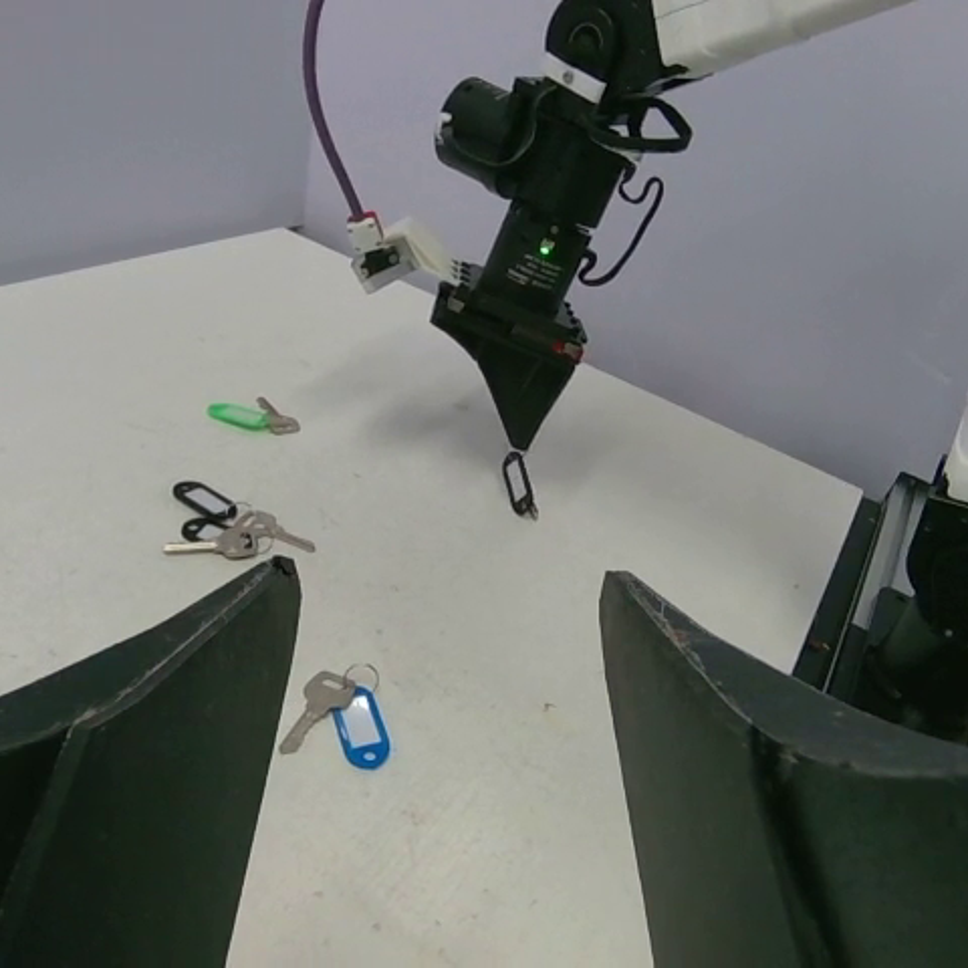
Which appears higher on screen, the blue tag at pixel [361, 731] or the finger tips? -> the finger tips
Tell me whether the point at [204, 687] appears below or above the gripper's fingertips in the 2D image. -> below
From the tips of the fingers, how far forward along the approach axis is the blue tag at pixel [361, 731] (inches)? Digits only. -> 2.9
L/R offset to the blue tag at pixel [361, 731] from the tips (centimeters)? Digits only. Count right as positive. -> -5.0
